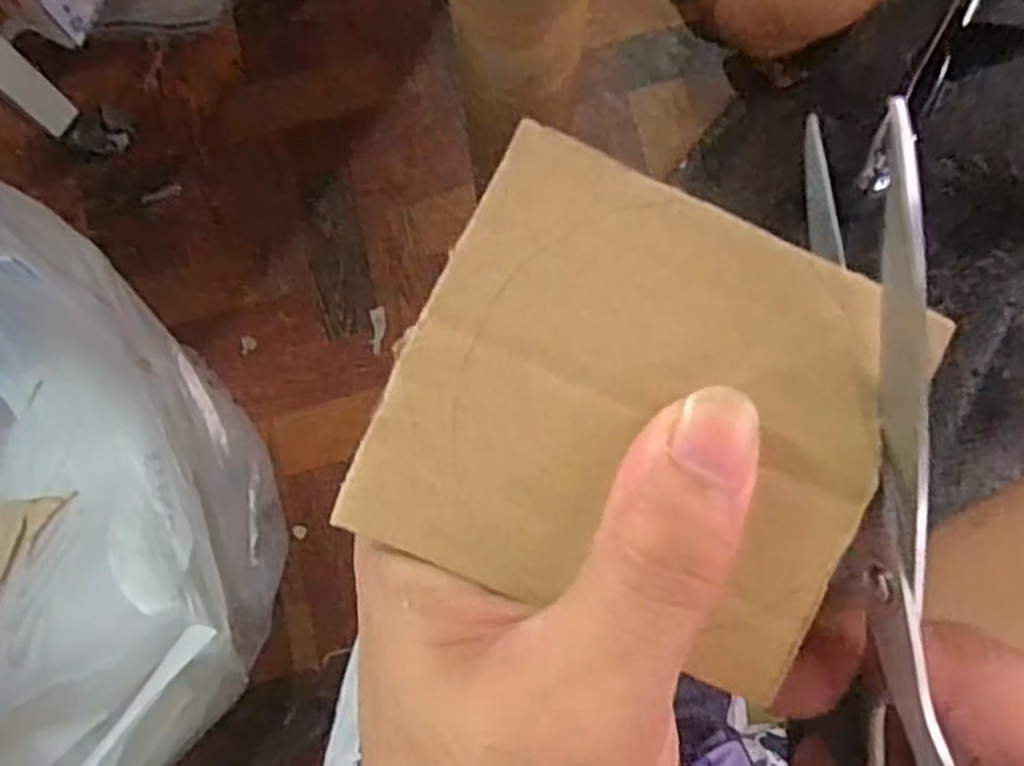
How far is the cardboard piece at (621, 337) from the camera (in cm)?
14.9
